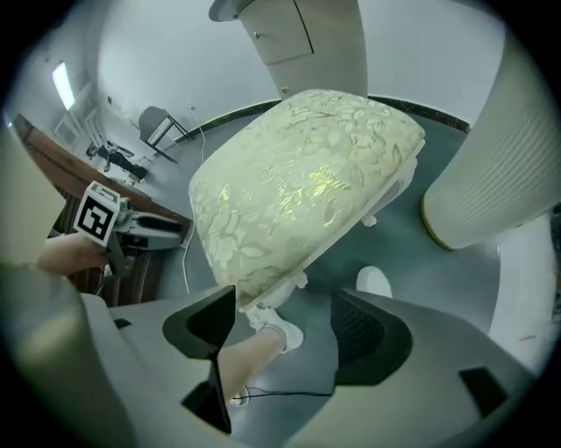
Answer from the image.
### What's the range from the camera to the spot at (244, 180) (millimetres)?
145 mm

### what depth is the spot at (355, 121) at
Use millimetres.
123 mm

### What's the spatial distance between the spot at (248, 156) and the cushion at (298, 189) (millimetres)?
92 mm

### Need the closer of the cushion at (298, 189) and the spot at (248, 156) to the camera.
the cushion at (298, 189)

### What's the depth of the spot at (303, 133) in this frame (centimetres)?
14.0 cm

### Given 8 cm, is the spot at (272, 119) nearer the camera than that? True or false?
false

